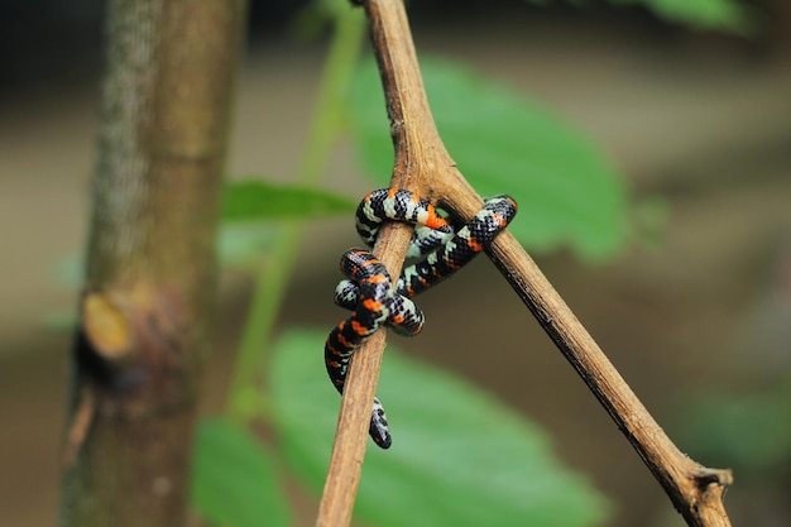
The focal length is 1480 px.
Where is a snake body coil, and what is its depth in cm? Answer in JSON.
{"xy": [411, 282], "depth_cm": 41.4}
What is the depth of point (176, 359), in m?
0.477
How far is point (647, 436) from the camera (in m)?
0.350
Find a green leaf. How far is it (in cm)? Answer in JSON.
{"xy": [508, 158], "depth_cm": 55.3}
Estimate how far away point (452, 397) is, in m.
0.613
